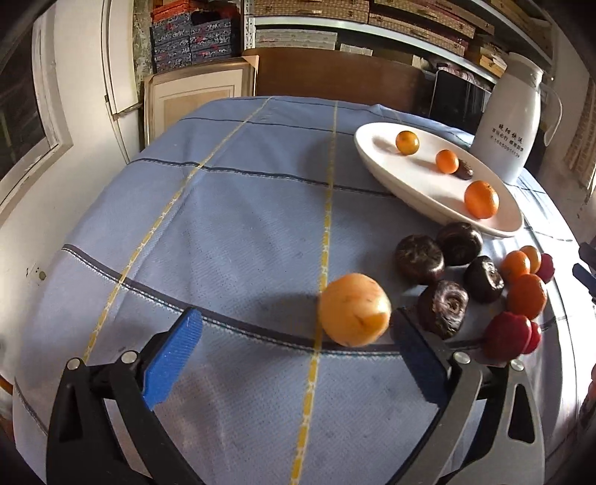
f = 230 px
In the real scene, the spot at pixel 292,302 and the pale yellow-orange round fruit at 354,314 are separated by 5.0 cm, point to point.
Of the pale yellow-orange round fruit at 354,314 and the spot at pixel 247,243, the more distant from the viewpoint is the spot at pixel 247,243.
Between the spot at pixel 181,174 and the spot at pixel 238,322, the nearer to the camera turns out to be the spot at pixel 238,322.
